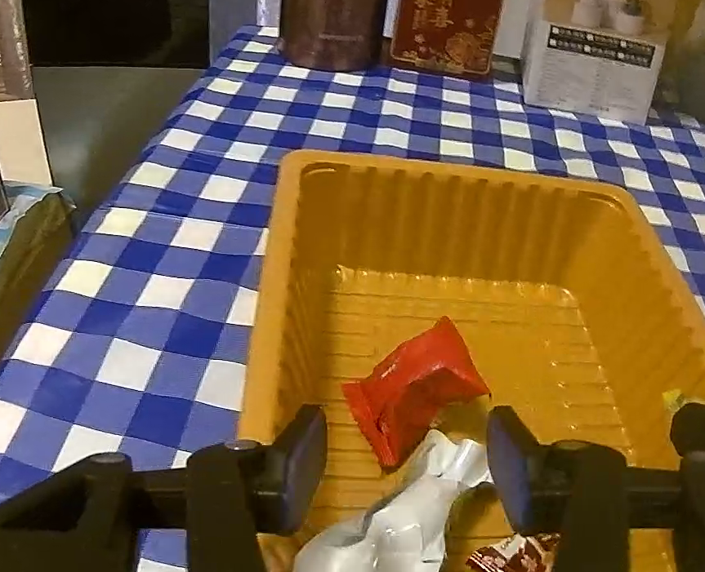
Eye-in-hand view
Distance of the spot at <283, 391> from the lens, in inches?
Roughly 8.7 in.
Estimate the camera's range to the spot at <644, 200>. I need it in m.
Roughly 0.464 m.
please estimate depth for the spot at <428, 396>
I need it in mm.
Roughly 266 mm.
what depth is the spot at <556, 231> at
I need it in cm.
Roughly 35.7 cm.
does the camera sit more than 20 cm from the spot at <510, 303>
Yep.
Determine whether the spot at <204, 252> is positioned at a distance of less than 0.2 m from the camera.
Nope.
